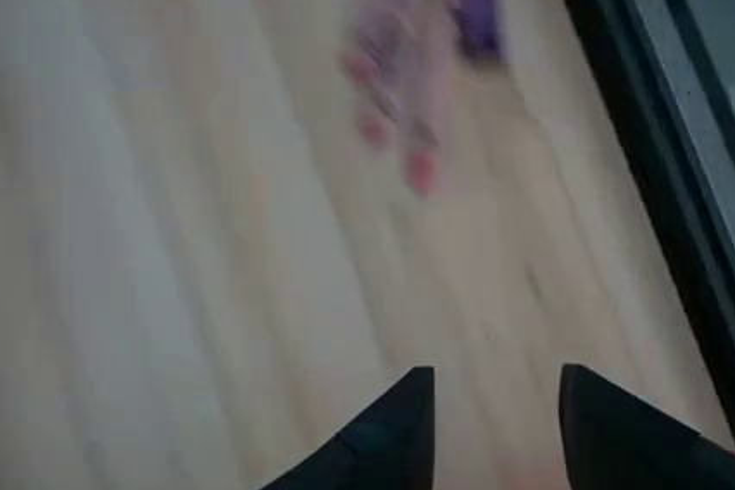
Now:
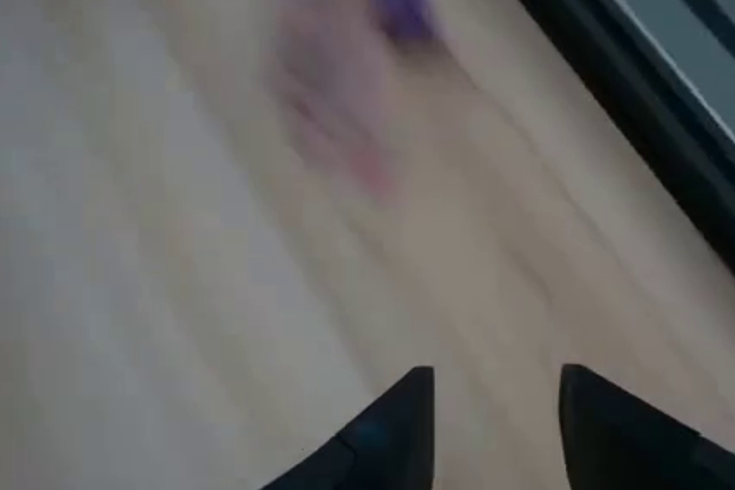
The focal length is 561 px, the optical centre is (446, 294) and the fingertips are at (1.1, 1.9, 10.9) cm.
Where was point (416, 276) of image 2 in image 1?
[441, 275]
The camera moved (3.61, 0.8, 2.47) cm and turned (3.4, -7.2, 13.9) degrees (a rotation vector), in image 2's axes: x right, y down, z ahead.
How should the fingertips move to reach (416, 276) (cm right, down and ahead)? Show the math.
Same point in image 1: (441, 275)
Lens distortion: small
With the camera's turn undone = (441, 275) rotated by (-3.4, 7.2, -13.9) degrees = (511, 301)
Parallax in x = 511 − 416 = 95 px
Pixels from centre = 511 − 446 = 65 px
Depth = (focal length × move right − pixels from centre × move ahead) ÷ parallax = (561 × 3.61 − 65 × 2.47) ÷ 95 = (2025.21 − 160.55) ÷ 95 = 1864.66 ÷ 95 = 19.6 cm
Right of the camera = (x − centre x) × depth ÷ focal length = (416 − 446) × 19.6 ÷ 561 = -1.0 cm
Down from the camera = (y − centre y) × depth ÷ focal length = (276 − 294) × 19.6 ÷ 561 = -0.6 cm
From the fingertips = (right, down, depth) − fingertips = (-1.0, -0.6, 19.6) − (1.1, 1.9, 10.9) = (-2.1, -2.5, 8.7) cm
Is that point where the fingertips would close? no
